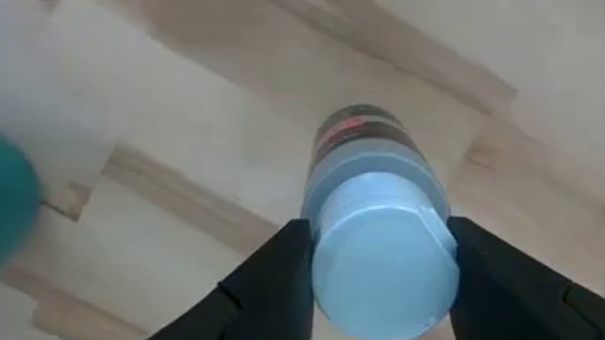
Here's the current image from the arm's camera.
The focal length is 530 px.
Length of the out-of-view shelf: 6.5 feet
Can you tell me whether point (162, 284) or point (549, 323) is closer to the camera? Point (549, 323)
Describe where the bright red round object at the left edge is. The round object at the left edge is teal, not bright red.
How far into the scene is the white-capped bottle seen at (376, 233), counting from the camera? 8.9 cm
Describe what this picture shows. A black two-fingered gripper holds a bottle with a pale blue-white cap above a light wood-patterned floor, with part of a teal object at the left edge.
How long would a straight line from point (571, 136) to the white-capped bottle seen at (376, 233) be? 15.3 cm
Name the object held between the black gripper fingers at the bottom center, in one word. Bottle
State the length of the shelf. 6.5 feet
